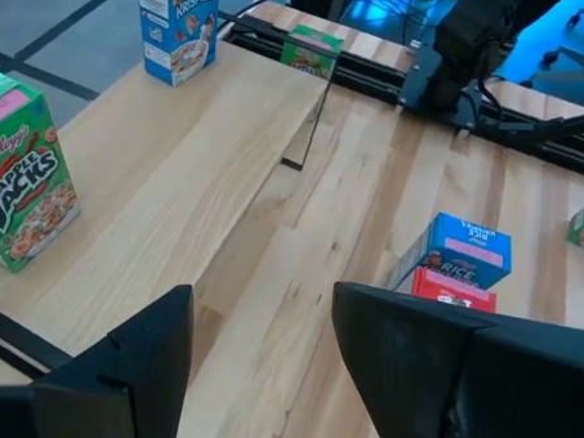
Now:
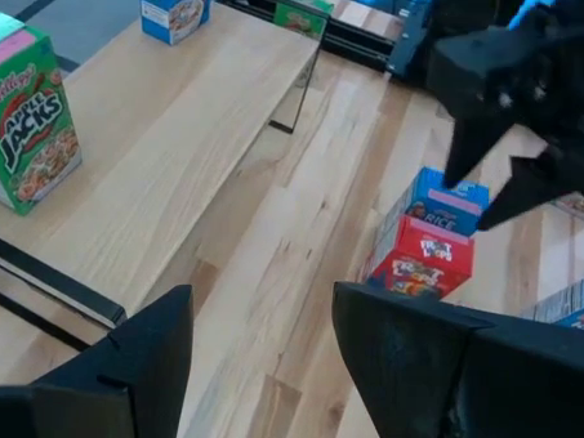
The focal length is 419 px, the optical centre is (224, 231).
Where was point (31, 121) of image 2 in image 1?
[24, 180]
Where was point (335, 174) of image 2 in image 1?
[346, 213]
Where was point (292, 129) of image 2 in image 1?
[301, 166]
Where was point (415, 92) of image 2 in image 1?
[428, 124]
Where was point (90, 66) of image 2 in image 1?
[90, 112]
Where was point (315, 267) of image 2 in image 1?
[325, 314]
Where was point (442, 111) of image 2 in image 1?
[456, 144]
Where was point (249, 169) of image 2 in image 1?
[257, 208]
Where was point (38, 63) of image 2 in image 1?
[31, 124]
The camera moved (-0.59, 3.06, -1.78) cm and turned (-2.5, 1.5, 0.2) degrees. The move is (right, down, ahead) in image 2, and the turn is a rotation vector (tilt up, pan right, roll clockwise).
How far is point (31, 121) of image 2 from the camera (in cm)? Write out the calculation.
Match in image 1: (24, 180)
Lens distortion: small
With the camera's turn undone = (24, 180) rotated by (2.5, -1.5, -0.2) degrees = (9, 161)
Disparity in y = 161 − 121 = 40 px
Pixels from centre = 161 − 231 = -70 px
Depth = (focal length × move down − pixels from centre × move ahead) / disparity = (419 × 3.06 − (-70) × (-1.78)) / 40 = (1282.14 − 124.6) / 40 = 1157.54 / 40 = 28.9 cm
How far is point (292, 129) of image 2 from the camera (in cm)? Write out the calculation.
Match in image 1: (301, 166)
Lens distortion: small
With the camera's turn undone = (301, 166) rotated by (2.5, -1.5, -0.2) degrees = (290, 147)
Disparity in y = 147 − 129 = 18 px
Pixels from centre = 147 − 231 = -84 px
Depth = (focal length × move down − pixels from centre × move ahead) / disparity = (419 × 3.06 − (-84) × (-1.78)) / 18 = (1282.14 − 149.52) / 18 = 1132.62 / 18 = 62.9 cm
